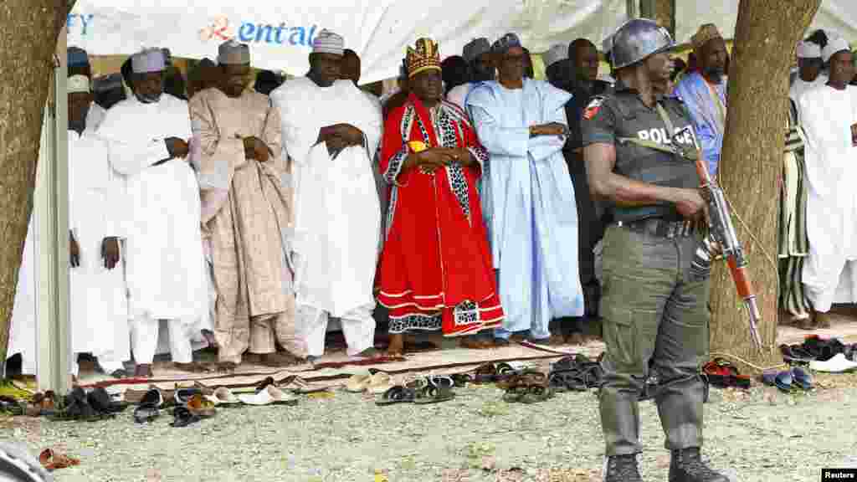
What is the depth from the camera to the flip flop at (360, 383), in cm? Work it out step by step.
Edges: (345, 383), (369, 383)
Real span across the line of sight ~ 15.1 cm
Span in pixels = 369 - 345 = 24 px
Focal length ~ 1380 px
Depth = focal length * real span / span in pixels = 1380 * 15.1 / 24 = 868.2 cm
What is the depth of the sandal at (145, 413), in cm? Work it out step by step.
Edges: (133, 414), (160, 414)
Real span across the line of sight ~ 15.1 cm
Span in pixels = 160 - 133 = 27 px
Depth = focal length * real span / span in pixels = 1380 * 15.1 / 27 = 771.8 cm
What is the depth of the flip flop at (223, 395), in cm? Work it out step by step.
Edges: (207, 397), (237, 395)
Real span across the line of sight ~ 18.2 cm
Span in pixels = sqrt((237 - 207)**2 + (397 - 395)**2) = 30 px
Depth = focal length * real span / span in pixels = 1380 * 18.2 / 30 = 837.2 cm
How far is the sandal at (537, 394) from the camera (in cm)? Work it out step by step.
Edges: (520, 398), (554, 392)
Real span across the line of sight ~ 20.8 cm
Span in pixels = sqrt((554 - 520)**2 + (398 - 392)**2) = 35 px
Depth = focal length * real span / span in pixels = 1380 * 20.8 / 35 = 820.1 cm
